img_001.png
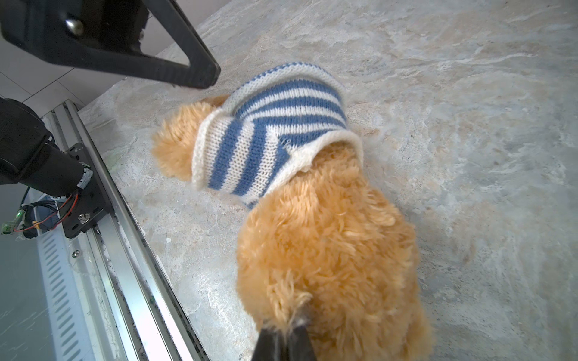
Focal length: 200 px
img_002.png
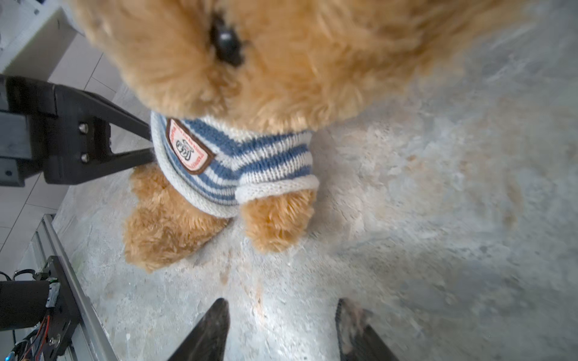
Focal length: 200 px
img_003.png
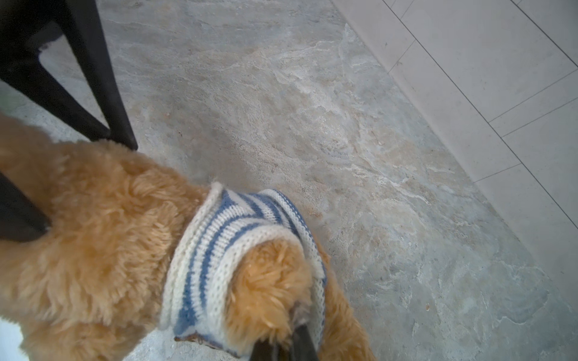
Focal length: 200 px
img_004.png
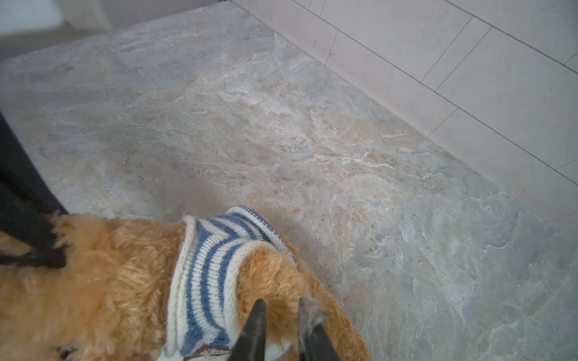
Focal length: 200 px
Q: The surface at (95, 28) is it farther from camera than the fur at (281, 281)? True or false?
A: true
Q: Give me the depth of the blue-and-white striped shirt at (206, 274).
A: ~114 mm
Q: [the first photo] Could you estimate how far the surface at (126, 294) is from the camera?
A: ~254 mm
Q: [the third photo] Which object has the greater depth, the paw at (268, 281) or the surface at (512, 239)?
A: the surface at (512, 239)
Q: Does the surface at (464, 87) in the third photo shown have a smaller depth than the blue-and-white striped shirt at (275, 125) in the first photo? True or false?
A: false
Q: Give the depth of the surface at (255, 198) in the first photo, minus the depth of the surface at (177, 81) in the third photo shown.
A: -217 mm
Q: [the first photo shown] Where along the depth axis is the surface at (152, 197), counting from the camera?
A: ~317 mm
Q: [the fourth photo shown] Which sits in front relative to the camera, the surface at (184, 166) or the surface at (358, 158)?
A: the surface at (184, 166)
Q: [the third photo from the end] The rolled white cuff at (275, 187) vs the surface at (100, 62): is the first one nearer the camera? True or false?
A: true
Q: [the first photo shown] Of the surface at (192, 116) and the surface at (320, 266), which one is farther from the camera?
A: the surface at (192, 116)
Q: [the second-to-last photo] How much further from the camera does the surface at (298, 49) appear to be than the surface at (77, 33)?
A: ~369 mm
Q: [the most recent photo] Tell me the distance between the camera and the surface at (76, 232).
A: ~105 mm
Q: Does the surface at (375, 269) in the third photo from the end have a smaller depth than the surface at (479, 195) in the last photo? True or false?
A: true
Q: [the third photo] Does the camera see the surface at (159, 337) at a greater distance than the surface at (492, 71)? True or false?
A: false
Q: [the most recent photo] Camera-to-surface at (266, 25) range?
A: ~598 mm
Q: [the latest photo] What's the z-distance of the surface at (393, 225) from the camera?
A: ~361 mm
